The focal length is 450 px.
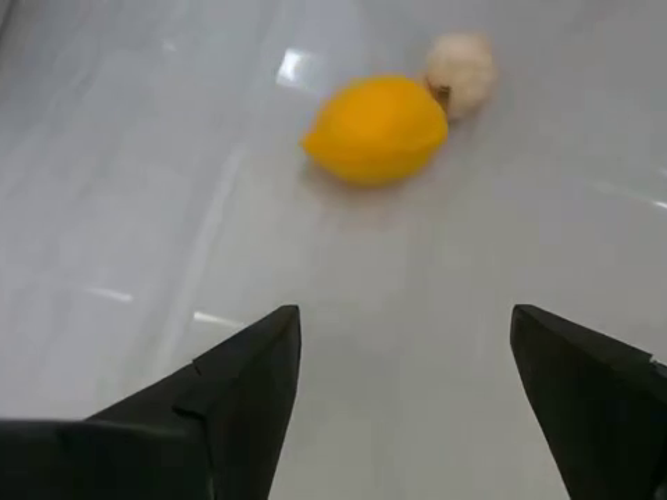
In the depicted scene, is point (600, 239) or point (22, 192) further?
point (600, 239)

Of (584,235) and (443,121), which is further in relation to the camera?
(584,235)

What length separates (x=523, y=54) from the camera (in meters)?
0.275

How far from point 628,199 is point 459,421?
0.172 metres

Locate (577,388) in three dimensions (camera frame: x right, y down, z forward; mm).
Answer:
(43, 24, 76)

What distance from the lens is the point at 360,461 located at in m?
0.218

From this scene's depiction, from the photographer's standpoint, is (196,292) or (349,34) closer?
(196,292)

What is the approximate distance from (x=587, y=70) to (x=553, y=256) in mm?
128

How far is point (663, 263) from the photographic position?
259mm

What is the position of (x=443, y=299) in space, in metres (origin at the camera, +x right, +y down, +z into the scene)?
(0.060, 0.027, 0.238)

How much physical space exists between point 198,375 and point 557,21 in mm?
318

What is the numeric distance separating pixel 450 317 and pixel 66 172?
8.13 inches

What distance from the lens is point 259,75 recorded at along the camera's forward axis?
250 millimetres

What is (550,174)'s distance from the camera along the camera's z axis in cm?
26.1

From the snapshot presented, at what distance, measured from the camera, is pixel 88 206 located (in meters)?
0.226

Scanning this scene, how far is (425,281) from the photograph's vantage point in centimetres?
23.9

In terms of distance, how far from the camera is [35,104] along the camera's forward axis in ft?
0.759
